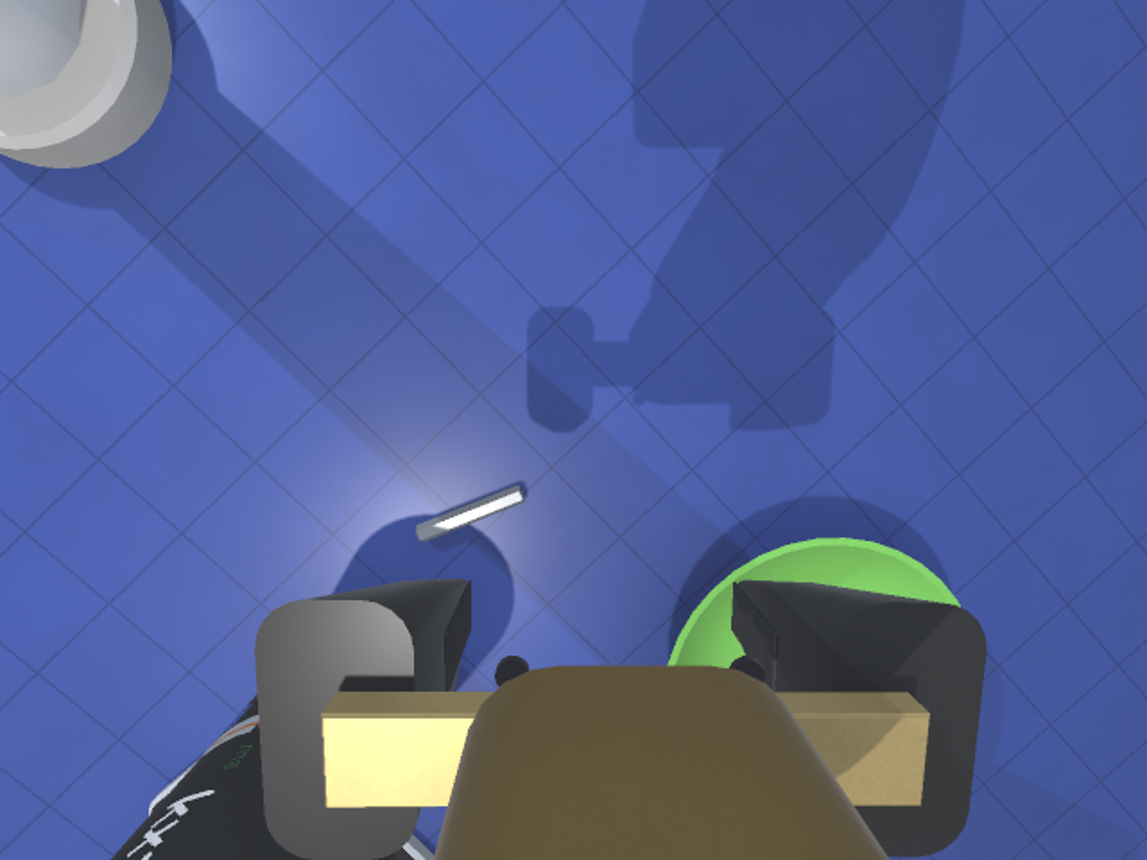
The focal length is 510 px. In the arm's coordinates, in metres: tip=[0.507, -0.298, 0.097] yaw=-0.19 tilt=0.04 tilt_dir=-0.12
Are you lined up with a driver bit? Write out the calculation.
Driver bit: at (470, 513)
Spot straight below the gripper: (575, 503)
Gap right in the image ≈ -0.045 m
Gap up in the image ≈ -0.003 m
Image right, in the arm's axes = (cos(yaw), sin(yaw)) = (cos(-0.19), sin(-0.19)) = (0.982, -0.189)
Image up, in the arm's axes = (-sin(yaw), cos(yaw)) = (0.189, 0.982)
Move = gap right × image right + gap up × image up = -0.045 × (0.982, -0.189) + (-0.003) × (0.189, 0.982) = (-0.045, 0.006) m
Goal = tip + move = (0.507, -0.298) + (-0.045, 0.006) = (0.462, -0.292) m
Distance to move = √((-0.045)² + 0.006²) = 0.045 m
Lined up (within 0.02 m)? 0.045 ≥ 0.02, so no
